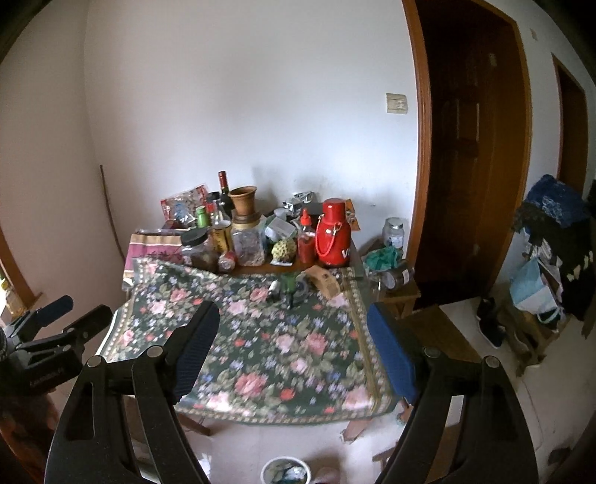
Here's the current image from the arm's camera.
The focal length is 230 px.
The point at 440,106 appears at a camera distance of 126 centimetres.
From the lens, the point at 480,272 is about 133 centimetres away.
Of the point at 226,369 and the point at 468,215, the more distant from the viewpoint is the point at 468,215.
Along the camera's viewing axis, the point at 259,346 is 47 centimetres out.
